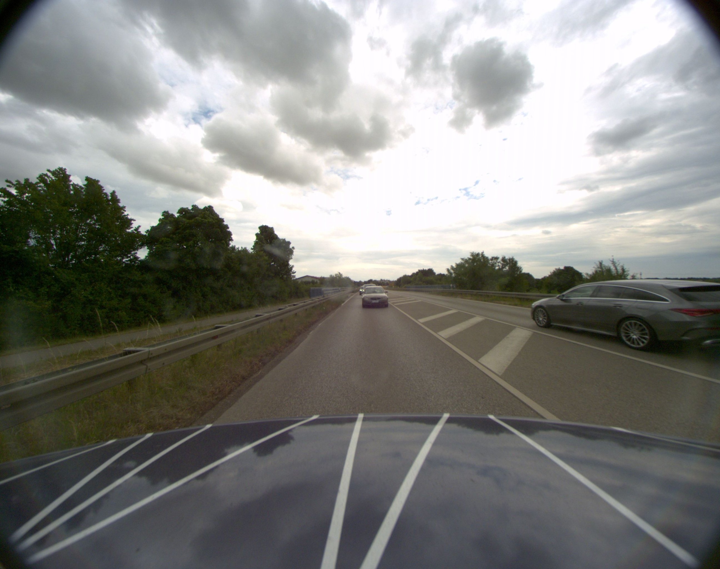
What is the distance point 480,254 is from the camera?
94.1 feet

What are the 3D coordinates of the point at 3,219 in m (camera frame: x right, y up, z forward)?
(-15.18, 2.86, 10.71)

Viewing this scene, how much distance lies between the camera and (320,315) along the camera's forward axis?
12.4 metres

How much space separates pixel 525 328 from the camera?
8538 mm

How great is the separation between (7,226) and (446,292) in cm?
3080

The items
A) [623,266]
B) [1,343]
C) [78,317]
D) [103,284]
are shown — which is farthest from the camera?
[623,266]

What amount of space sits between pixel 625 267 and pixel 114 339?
974 inches

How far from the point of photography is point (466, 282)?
28.4m

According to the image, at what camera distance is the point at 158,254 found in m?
14.4

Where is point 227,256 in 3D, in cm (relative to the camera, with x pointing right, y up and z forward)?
(-1002, 228, 1890)

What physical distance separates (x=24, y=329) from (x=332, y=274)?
5826 cm

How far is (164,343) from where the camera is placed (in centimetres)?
954

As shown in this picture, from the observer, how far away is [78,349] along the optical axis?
914 centimetres

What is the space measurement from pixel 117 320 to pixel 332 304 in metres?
11.4

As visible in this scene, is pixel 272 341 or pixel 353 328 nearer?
pixel 272 341

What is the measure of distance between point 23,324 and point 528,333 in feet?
58.6

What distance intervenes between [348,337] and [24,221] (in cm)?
1484

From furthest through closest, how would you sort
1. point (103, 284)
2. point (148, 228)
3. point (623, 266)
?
1. point (148, 228)
2. point (623, 266)
3. point (103, 284)

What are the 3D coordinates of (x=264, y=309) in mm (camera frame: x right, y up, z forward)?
(-7247, -1640, 18985)

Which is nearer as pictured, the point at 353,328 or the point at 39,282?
the point at 353,328

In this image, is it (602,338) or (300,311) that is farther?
(300,311)

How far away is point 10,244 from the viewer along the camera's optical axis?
33.4 feet

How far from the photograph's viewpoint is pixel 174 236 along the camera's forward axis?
1569cm
